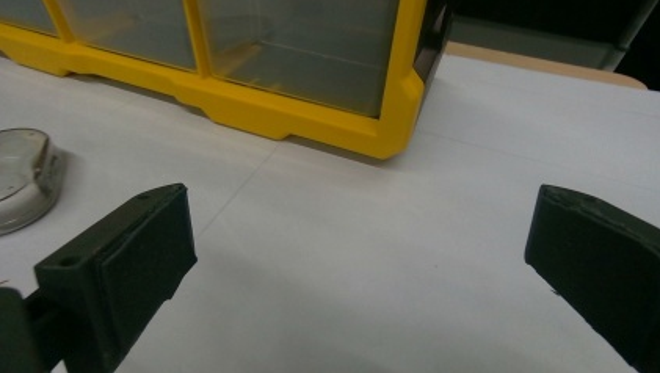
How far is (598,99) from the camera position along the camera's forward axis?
27.9 centimetres

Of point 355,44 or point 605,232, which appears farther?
point 355,44

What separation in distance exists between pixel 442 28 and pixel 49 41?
0.910 feet

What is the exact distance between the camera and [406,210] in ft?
0.579

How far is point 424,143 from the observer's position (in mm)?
221

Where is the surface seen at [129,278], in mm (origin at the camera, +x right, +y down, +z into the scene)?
(-38, 17, 64)

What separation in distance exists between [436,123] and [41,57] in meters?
0.294

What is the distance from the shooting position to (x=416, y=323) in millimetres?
132

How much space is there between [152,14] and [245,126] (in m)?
0.085

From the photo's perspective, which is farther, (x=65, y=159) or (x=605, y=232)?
(x=65, y=159)

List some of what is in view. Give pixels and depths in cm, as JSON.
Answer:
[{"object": "case", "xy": [22, 182], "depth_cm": 15.2}]

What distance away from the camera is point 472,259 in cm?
15.6

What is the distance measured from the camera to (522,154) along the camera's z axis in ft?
0.714

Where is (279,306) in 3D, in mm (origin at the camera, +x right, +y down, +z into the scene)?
(-20, 48, 135)

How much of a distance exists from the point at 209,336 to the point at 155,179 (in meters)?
0.097

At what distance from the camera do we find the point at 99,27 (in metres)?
0.228

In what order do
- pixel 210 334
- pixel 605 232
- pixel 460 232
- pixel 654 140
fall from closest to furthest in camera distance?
pixel 605 232
pixel 210 334
pixel 460 232
pixel 654 140

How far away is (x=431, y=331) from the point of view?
0.130m
